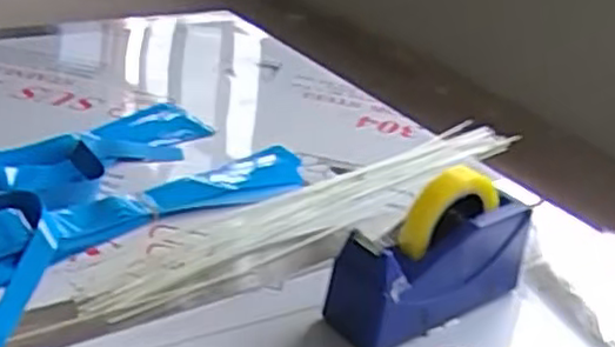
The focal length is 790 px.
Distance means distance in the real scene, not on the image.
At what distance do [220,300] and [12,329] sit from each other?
181mm

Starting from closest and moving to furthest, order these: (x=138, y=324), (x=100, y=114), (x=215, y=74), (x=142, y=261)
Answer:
(x=138, y=324), (x=142, y=261), (x=100, y=114), (x=215, y=74)

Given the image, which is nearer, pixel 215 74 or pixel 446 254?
pixel 446 254

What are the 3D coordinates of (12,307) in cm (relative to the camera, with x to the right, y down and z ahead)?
(-25.8, 11.7, 69.6)

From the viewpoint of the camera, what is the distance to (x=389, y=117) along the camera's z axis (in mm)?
1182

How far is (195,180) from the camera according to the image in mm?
914

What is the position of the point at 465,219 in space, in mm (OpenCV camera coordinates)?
(146, 42, 731)

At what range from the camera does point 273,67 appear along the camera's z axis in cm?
134.9

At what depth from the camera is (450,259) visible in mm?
702

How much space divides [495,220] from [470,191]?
0.148 feet

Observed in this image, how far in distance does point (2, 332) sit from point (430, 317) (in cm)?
37.0

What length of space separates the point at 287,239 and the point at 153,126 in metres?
0.30

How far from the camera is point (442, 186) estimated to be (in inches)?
27.31

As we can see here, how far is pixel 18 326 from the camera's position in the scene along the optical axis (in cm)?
66.9

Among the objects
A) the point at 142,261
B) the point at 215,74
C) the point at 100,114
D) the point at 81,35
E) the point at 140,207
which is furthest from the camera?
the point at 81,35

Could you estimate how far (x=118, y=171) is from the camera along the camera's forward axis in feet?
3.10

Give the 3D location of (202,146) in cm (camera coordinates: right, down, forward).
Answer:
(-13.5, -3.5, 102.1)

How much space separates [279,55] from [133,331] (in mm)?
821

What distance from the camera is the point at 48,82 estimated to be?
1140 millimetres

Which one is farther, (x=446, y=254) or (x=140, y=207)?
(x=140, y=207)

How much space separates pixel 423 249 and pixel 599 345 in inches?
7.34

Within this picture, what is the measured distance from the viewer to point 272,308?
2.416 feet

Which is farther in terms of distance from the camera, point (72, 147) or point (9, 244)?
point (72, 147)
